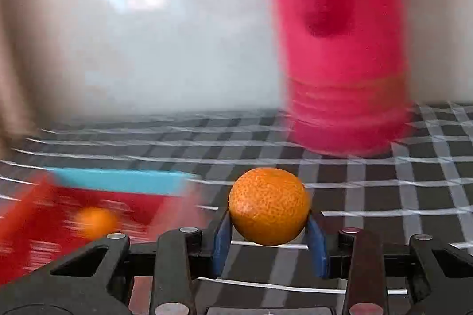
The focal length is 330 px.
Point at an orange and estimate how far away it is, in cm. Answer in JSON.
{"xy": [268, 206], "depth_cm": 11.5}
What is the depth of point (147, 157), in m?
0.39
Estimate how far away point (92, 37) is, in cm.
50.3
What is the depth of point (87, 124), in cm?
53.2
